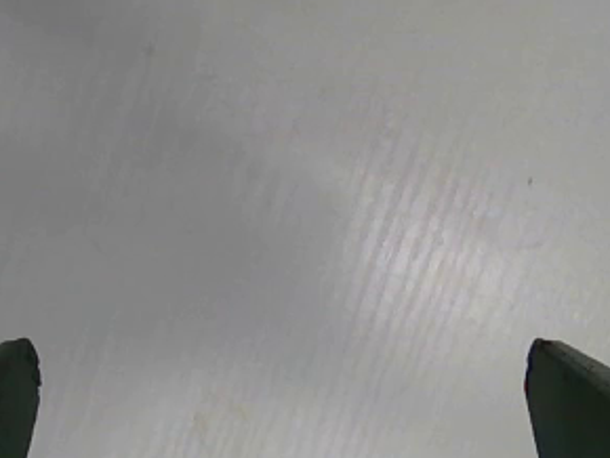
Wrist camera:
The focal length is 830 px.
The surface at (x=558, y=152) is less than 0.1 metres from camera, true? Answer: Nope
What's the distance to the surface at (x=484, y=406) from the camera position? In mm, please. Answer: 238
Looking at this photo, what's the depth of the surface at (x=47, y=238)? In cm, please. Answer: 21.4
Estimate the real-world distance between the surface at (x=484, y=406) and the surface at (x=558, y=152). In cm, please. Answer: 7.5
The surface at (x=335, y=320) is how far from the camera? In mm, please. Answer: 229
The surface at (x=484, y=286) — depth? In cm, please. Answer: 23.3
